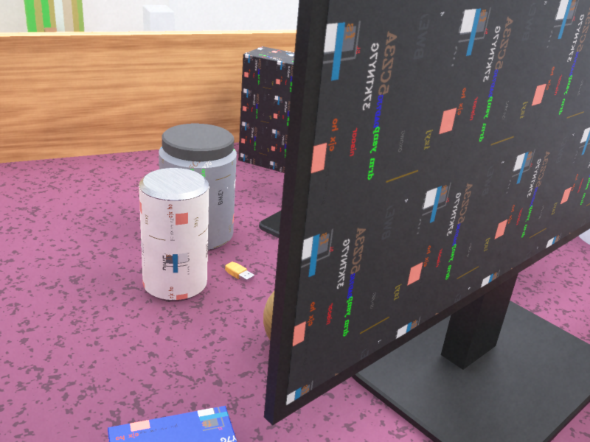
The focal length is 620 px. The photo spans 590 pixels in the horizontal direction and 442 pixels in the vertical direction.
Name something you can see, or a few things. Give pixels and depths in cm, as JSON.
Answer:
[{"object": "box", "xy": [265, 107], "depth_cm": 89.3}, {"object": "can", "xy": [174, 233], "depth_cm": 58.7}, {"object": "plug", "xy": [239, 272], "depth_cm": 67.0}]

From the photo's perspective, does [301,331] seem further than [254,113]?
No

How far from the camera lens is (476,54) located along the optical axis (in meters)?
0.340

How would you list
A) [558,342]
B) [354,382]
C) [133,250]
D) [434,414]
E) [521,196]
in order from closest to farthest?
[521,196] < [434,414] < [354,382] < [558,342] < [133,250]

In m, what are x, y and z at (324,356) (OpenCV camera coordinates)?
(0.017, 0.080, 0.364)

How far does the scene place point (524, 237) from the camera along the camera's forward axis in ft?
1.647

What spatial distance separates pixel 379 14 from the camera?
0.274 m

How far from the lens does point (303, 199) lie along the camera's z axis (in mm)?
292

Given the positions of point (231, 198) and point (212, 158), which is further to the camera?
point (231, 198)

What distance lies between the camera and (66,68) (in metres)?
0.852

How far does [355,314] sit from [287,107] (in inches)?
21.90

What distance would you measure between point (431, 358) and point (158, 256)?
27.6cm

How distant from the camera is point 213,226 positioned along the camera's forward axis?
2.293 ft

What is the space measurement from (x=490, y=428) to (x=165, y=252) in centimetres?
32.8

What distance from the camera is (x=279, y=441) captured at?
0.485m

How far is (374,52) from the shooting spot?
282 millimetres

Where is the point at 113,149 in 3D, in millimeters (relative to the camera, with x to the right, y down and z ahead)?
(-274, -107, 934)

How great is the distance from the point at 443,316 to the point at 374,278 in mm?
118
